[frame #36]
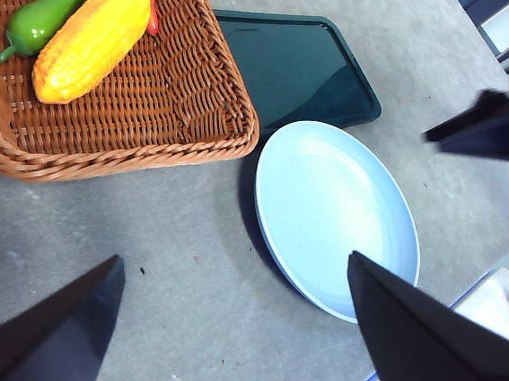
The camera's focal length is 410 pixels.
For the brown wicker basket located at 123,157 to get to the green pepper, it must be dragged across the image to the left.
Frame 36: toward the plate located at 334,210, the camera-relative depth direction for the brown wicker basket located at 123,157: farther
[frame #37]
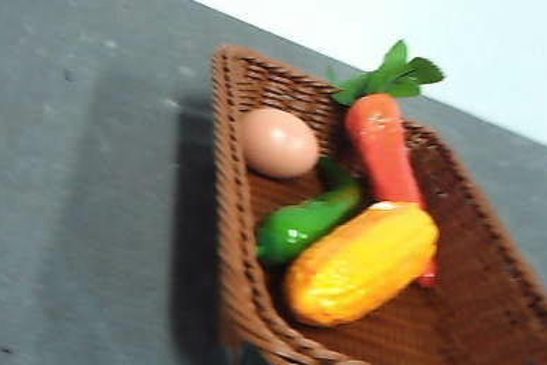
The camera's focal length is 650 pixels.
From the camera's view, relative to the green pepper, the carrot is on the right.
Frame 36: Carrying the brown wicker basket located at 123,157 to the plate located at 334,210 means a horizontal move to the right in the frame.
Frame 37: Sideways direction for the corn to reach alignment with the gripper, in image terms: left.
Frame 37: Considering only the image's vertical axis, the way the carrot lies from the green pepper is up.
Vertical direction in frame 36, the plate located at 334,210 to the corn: up.
